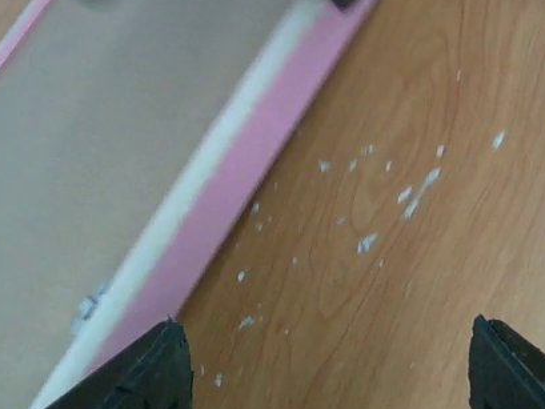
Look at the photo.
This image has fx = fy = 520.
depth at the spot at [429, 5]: 0.308 meters
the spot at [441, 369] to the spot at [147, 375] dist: 0.210 meters
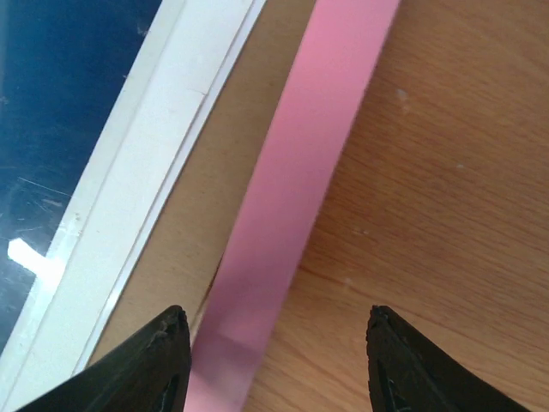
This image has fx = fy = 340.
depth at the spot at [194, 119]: 0.109 meters
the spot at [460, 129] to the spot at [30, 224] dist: 0.149 meters
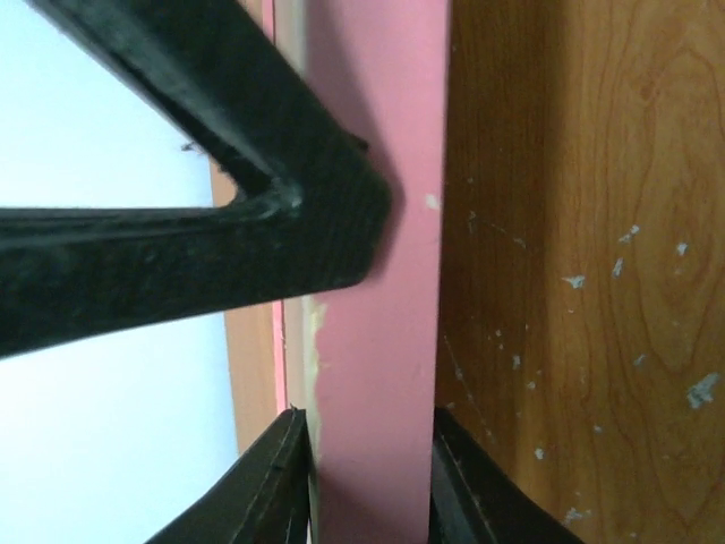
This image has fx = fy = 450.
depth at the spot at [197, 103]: 0.048 meters
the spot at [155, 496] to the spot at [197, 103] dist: 0.712 meters
